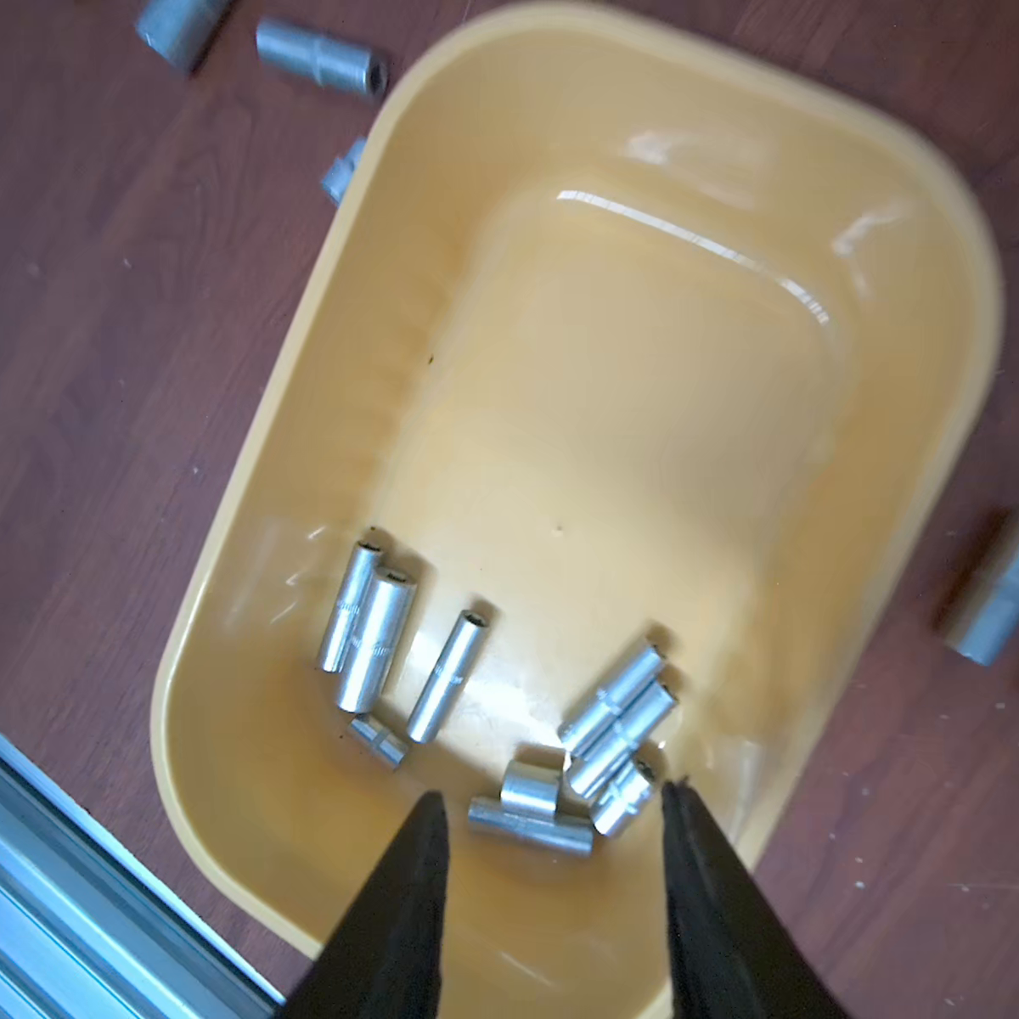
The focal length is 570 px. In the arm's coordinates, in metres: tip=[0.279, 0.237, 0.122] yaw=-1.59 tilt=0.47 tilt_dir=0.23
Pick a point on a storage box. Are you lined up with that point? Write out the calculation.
Storage box: at (614, 397)
Where the gripper would land: (609, 656)
Gap right in the image ≈ 0.000 m
Gap up in the image ≈ 0.085 m
Image right, in the arm's axes = (cos(yaw), sin(yaw)) = (cos(-1.59), sin(-1.59)) = (-0.019, -1.000)
Image up, in the arm's axes = (-sin(yaw), cos(yaw)) = (1.000, -0.019)
Move = gap right × image right + gap up × image up = 0.000 × (-0.019, -1.000) + 0.085 × (1.000, -0.019) = (0.085, -0.002) m
Target = tip + move = (0.279, 0.237) + (0.085, -0.002) = (0.364, 0.235) m
Length of the move = √(0.085² + (-0.002)²) = 0.085 m
Lined up (within 0.02 m)? 0.085 ≥ 0.02, so no
